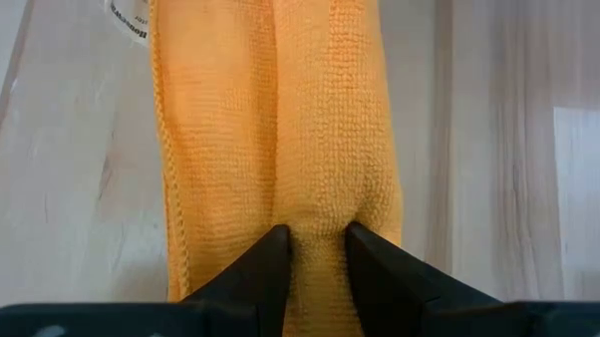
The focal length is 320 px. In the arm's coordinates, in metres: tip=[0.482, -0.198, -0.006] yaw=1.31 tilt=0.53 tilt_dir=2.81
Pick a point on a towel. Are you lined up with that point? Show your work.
Towel: pixel (317, 221)
Spot straight below the gripper: (313, 239)
Gap right in the image ≈ 0.001 m
Gap up in the image ≈ 0.005 m
Image right, in the arm's axes = (cos(yaw), sin(yaw)) = (cos(1.31), sin(1.31)) = (0.258, 0.966)
Image up, in the arm's axes = (-sin(yaw), cos(yaw)) = (-0.966, 0.258)
Move = gap right * image right + gap up * image up = 0.001 * (0.258, 0.966) + 0.005 * (-0.966, 0.258) = (-0.005, 0.002) m
Goal = tip + move = (0.482, -0.198) + (-0.005, 0.002) = (0.477, -0.196) m
Length of the move = sqrt((-0.005)^2 + 0.002^2) = 0.005 m
Lined up (within 0.02 m)? 0.005 < 0.02, so yes
